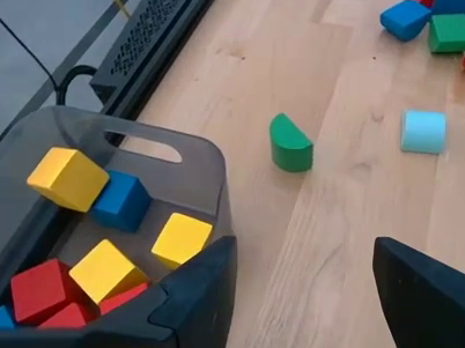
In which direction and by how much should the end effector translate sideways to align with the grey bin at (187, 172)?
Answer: left: 0.06 meters
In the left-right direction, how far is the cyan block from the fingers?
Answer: right: 0.10 meters
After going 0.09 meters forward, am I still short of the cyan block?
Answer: yes
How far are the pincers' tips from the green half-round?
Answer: 0.17 meters
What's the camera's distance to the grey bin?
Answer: 0.24 meters
